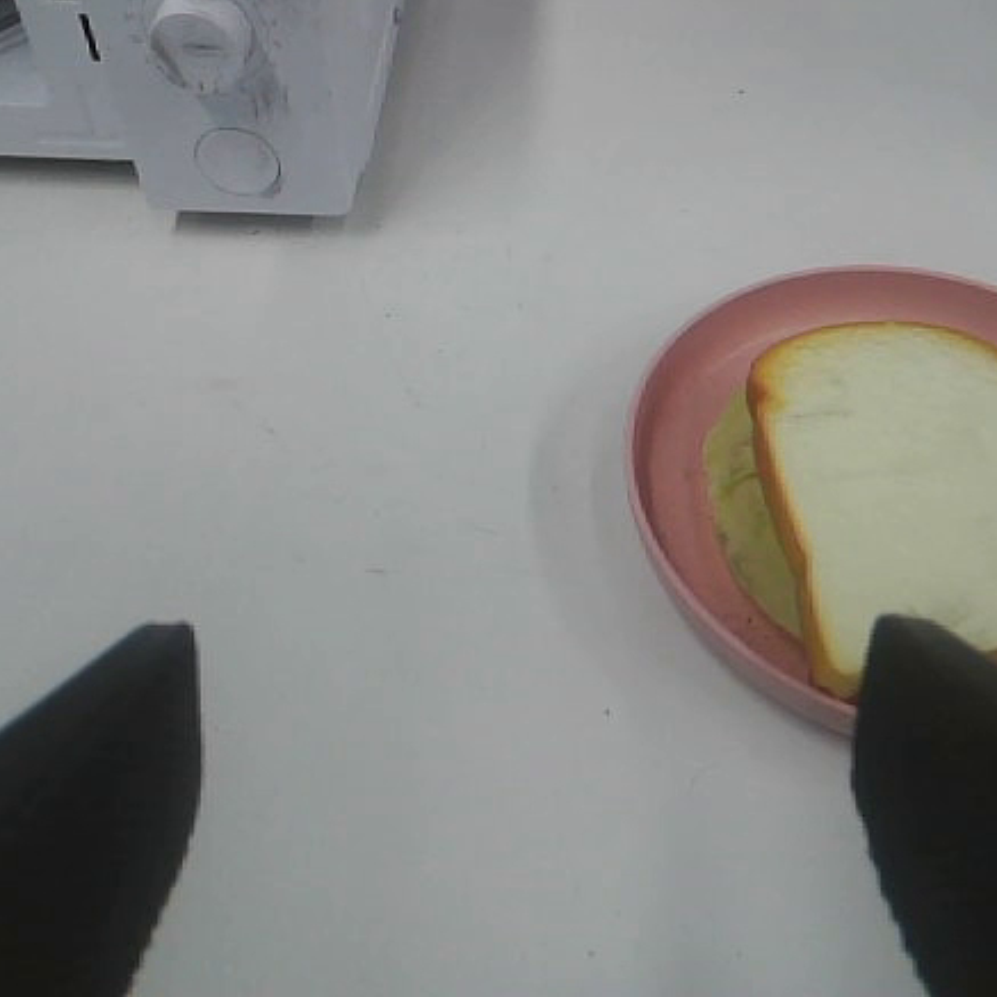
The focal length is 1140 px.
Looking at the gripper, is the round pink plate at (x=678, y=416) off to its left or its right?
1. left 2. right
2
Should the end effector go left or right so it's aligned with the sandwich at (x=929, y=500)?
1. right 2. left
1
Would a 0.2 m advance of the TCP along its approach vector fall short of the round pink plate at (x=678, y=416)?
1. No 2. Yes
2
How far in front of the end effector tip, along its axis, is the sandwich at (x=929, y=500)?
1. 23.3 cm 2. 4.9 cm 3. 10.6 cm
1
